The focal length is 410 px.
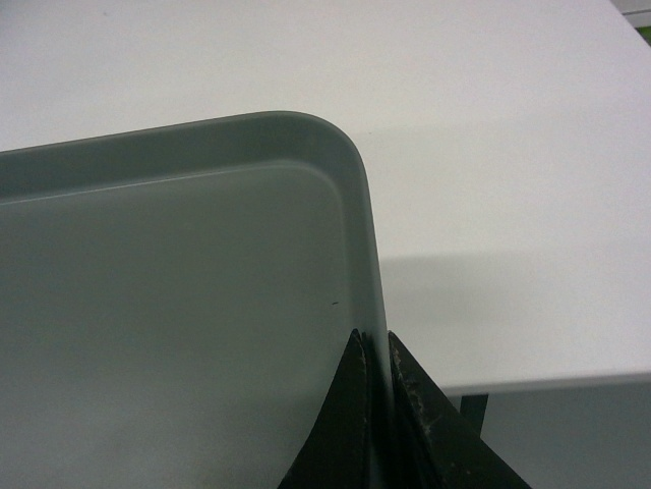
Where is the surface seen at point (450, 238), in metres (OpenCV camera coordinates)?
(0.070, -0.008, 0.245)

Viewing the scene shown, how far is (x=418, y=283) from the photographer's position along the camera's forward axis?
231 millimetres

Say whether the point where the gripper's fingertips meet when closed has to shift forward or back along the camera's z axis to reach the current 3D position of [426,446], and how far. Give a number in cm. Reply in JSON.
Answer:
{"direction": "back", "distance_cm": 3.6}

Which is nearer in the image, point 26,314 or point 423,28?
point 26,314

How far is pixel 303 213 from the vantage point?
13.7 centimetres

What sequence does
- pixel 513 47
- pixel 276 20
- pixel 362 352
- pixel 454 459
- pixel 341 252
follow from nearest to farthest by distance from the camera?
pixel 454 459, pixel 362 352, pixel 341 252, pixel 513 47, pixel 276 20

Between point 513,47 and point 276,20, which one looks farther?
point 276,20

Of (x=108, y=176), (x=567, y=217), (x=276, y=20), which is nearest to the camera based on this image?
(x=108, y=176)

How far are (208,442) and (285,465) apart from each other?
0.02 meters

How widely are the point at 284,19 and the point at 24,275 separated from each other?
0.38m

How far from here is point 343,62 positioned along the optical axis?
364mm

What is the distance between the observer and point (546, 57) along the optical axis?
1.088ft

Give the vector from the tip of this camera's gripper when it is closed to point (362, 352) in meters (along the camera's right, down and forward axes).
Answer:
(-0.002, -0.001, -0.013)

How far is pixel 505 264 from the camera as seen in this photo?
0.23 m

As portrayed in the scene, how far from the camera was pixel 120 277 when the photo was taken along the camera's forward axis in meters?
0.13

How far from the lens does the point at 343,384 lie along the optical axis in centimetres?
7.9

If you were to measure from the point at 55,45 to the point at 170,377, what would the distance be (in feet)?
1.69

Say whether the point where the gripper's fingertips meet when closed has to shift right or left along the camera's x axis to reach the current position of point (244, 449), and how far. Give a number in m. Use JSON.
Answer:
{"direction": "left", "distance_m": 0.030}

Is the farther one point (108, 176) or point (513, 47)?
point (513, 47)

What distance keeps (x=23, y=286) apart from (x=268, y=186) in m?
0.09

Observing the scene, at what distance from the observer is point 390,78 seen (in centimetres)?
34.2

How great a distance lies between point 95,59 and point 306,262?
43.8 centimetres

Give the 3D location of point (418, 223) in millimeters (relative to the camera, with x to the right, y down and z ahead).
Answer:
(54, -18, 254)

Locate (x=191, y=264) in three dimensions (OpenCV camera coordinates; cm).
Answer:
(-4.5, 0.4, 13.0)

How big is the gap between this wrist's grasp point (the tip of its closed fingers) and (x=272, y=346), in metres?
0.03

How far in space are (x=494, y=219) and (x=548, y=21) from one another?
9.22 inches

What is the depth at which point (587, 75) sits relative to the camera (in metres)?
0.31
